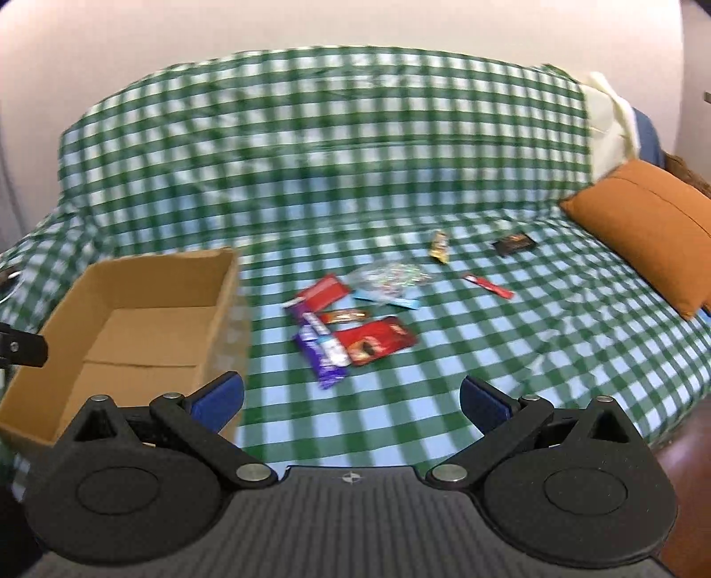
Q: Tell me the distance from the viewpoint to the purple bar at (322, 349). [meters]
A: 0.474 m
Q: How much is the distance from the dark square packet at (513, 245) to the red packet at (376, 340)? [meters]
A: 0.429 m
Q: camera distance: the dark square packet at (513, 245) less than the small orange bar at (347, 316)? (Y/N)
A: N
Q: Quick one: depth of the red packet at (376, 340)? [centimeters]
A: 48.7 cm
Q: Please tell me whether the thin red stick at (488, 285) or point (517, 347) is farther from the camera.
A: the thin red stick at (488, 285)
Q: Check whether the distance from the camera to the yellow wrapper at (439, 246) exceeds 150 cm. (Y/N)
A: N
